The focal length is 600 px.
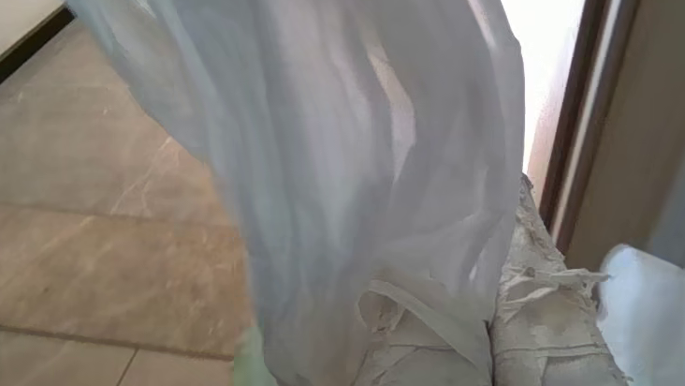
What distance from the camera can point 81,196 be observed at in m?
1.139

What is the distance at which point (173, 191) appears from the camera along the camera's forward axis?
1135 millimetres

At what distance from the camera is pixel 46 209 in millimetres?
1118

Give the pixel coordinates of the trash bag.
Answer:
(339, 112)

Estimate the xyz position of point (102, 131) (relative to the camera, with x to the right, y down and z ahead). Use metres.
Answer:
(-0.476, -0.121, 1.286)

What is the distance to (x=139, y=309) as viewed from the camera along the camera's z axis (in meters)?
0.939

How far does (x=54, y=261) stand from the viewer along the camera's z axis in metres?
1.023

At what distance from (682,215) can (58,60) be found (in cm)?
141.0

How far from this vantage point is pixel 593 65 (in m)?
0.484

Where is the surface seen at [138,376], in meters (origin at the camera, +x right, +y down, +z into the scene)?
(-0.275, 0.250, 0.854)

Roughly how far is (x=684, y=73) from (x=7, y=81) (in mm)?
1424

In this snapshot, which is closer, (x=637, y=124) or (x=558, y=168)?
(x=637, y=124)

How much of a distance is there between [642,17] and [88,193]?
3.255 feet

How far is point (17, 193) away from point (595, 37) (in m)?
1.038

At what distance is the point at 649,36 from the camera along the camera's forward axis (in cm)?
42.4

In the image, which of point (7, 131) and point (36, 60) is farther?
point (36, 60)

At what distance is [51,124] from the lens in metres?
1.311

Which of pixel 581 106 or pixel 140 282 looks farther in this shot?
pixel 140 282
